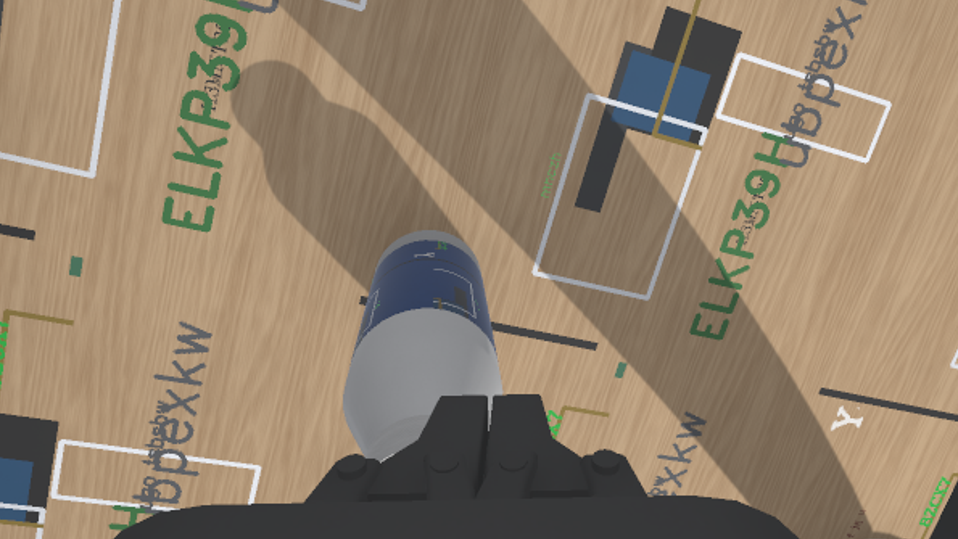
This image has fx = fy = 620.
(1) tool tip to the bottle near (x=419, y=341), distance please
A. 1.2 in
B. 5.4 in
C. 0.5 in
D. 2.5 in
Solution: D.
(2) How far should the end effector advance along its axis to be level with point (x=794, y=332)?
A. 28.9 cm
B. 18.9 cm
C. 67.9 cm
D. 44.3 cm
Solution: B.
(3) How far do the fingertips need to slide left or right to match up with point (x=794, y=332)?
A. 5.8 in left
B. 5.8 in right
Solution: B.
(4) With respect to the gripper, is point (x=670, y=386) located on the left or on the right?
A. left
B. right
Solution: B.
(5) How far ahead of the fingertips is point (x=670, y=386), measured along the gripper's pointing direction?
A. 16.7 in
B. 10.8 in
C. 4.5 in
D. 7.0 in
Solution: D.
